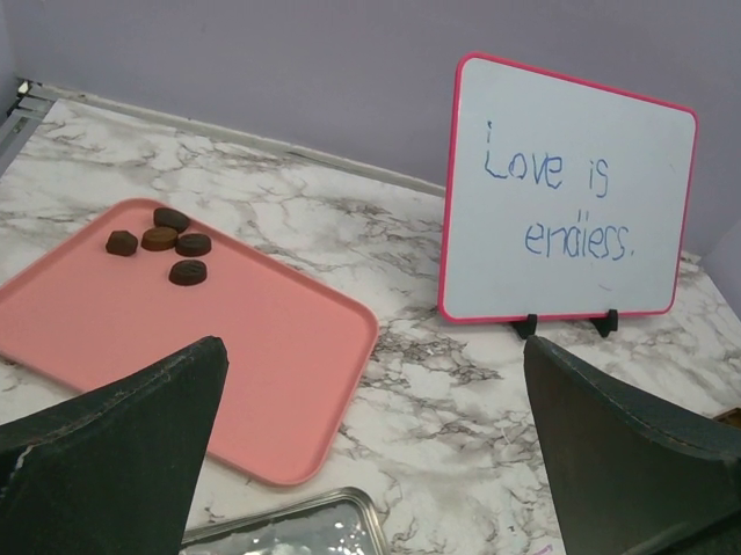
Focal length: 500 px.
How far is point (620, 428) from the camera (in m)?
0.087
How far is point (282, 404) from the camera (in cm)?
45.1
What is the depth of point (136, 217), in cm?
53.2
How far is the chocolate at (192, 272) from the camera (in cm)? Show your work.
Actual size ≈ 3.4 cm
Edges: (169, 272), (206, 272)
Apparent size = 206 - 169 = 37 px
Distance from the camera = focal length × actual size / apparent size = 500 × 3.4 / 37 = 45.9 cm
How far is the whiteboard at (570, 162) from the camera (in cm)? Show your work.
Actual size ≈ 29.5 cm
Edges: (558, 317), (578, 80)
Apparent size = √((578 - 558)² + (317 - 80)²) = 238 px
Distance from the camera = focal length × actual size / apparent size = 500 × 29.5 / 238 = 62.0 cm
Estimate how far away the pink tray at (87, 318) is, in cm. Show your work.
Actual size ≈ 30.9 cm
Edges: (40, 260), (345, 406)
Apparent size = √((345 - 40)² + (406 - 260)²) = 338 px
Distance from the camera = focal length × actual size / apparent size = 500 × 30.9 / 338 = 45.7 cm
